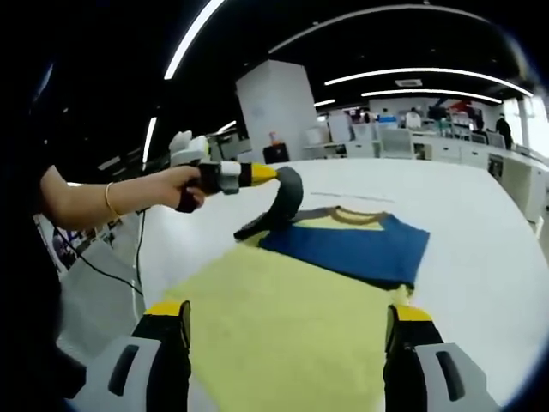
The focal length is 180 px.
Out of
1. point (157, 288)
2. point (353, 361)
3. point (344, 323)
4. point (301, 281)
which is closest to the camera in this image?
point (353, 361)

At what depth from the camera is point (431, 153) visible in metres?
1.530

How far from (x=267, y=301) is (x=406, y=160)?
0.954 metres

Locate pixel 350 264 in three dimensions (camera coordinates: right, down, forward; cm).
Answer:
(9.8, 6.5, 25.7)

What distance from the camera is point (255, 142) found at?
329.5cm

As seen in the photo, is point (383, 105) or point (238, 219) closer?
point (238, 219)

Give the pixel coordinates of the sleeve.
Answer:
(30, 197)

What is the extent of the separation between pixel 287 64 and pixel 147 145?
417.2cm

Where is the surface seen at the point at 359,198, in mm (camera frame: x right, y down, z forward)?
(210, -64, 480)

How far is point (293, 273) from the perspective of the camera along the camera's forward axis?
28.0cm

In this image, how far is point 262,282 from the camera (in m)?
0.275

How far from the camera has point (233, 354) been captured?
16.6 cm

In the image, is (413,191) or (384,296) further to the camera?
(413,191)

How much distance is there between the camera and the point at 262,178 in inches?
11.64

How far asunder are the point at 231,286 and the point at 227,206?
0.473 m

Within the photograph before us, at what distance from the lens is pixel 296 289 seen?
0.247m

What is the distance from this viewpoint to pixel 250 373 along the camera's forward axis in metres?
0.142

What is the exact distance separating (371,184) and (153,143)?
5775 millimetres
